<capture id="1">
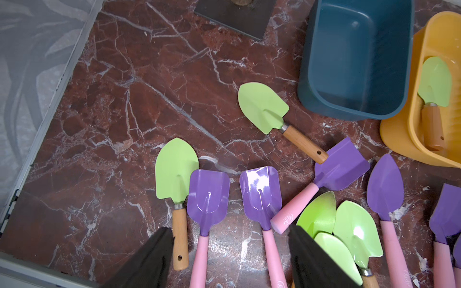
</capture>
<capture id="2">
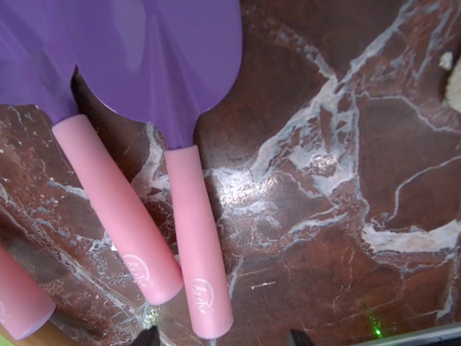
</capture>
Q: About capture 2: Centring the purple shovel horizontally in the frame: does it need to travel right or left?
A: Right
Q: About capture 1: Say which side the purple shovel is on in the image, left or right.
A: Right
